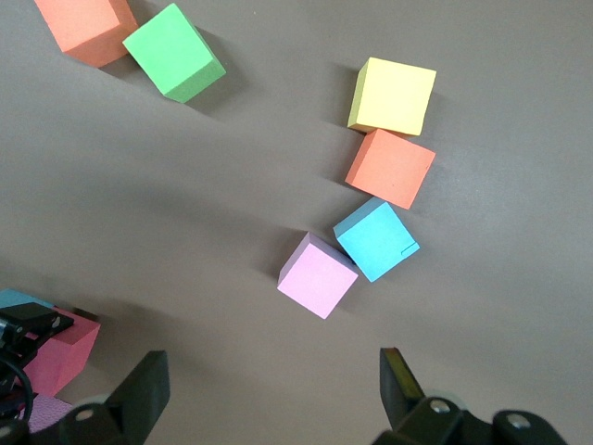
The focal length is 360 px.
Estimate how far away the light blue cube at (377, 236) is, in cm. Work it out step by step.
Real size ≈ 6.0 cm
Endpoints: (350, 256), (400, 220)
Apparent size = √((400 − 350)² + (256 − 220)²) = 62 px
Distance = focal length × real size ÷ apparent size = 360 × 6.0 ÷ 62 = 34.8 cm
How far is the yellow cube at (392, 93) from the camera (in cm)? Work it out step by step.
Real size ≈ 5.9 cm
Endpoints: (385, 128), (399, 63)
Apparent size = √((399 − 385)² + (128 − 63)²) = 66 px
Distance = focal length × real size ÷ apparent size = 360 × 5.9 ÷ 66 = 32.2 cm
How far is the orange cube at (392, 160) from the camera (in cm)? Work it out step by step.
Real size ≈ 5.8 cm
Endpoints: (377, 195), (402, 139)
Apparent size = √((402 − 377)² + (195 − 139)²) = 61 px
Distance = focal length × real size ÷ apparent size = 360 × 5.8 ÷ 61 = 34.2 cm
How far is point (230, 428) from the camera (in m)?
0.465
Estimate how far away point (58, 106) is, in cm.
39.7
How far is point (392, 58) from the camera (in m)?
0.383
